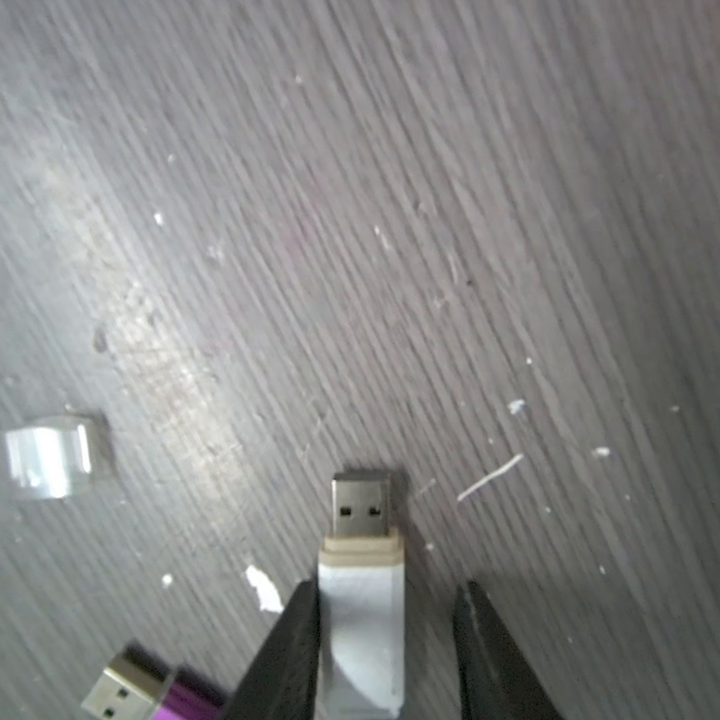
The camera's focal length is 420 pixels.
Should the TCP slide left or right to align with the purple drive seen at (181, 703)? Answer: left
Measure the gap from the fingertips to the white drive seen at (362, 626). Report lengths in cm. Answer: 1.2
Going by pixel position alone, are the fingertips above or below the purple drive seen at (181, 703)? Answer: above
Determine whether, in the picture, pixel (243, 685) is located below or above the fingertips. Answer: below
